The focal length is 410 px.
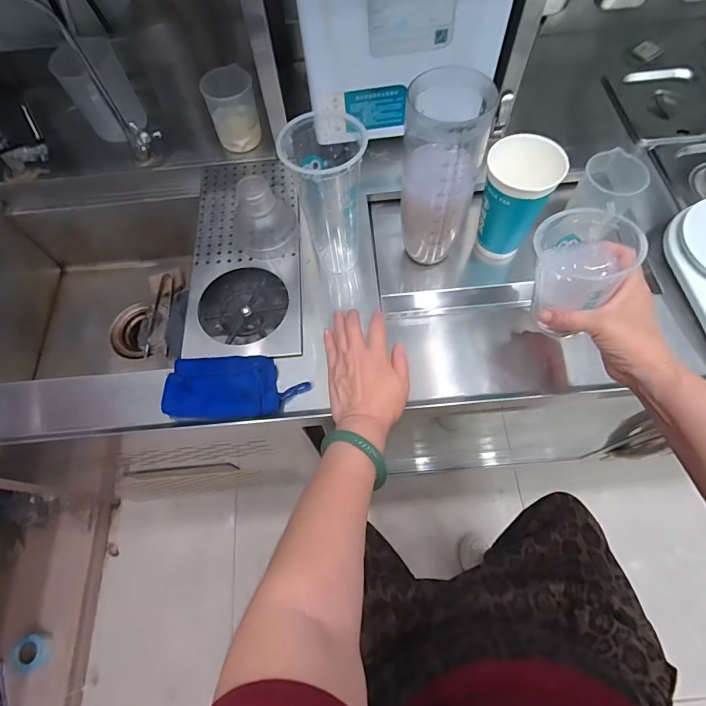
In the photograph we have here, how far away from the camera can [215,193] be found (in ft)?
2.02

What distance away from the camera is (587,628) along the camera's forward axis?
0.45 m

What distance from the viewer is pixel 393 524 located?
1.06 m

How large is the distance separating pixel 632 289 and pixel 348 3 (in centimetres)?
42.0

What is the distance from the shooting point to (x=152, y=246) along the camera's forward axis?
773mm

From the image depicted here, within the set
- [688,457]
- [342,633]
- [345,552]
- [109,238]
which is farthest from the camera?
[109,238]

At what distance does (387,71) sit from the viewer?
0.52 meters

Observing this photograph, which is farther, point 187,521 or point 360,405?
point 187,521

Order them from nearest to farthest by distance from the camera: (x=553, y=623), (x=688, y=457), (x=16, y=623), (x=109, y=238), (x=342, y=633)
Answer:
(x=342, y=633) < (x=688, y=457) < (x=553, y=623) < (x=109, y=238) < (x=16, y=623)

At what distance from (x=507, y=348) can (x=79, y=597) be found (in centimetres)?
114.7

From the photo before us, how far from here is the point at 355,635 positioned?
267 mm

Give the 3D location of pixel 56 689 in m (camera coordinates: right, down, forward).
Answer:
(-0.662, 0.751, 0.924)

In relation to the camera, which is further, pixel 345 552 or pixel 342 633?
pixel 345 552

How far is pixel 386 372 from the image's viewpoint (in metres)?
0.44

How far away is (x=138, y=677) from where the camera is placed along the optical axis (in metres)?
0.98

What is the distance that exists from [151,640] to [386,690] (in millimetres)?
922

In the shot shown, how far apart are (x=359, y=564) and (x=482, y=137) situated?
1.340ft

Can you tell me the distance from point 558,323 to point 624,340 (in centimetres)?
5.4

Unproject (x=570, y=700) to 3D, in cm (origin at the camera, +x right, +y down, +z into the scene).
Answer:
(16.0, 25.6, 30.5)

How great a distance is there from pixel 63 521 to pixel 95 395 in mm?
330

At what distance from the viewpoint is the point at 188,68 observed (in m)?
0.61

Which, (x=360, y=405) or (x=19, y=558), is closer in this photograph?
(x=360, y=405)

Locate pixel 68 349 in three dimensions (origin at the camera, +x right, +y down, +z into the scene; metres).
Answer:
(-0.513, -0.006, 0.745)
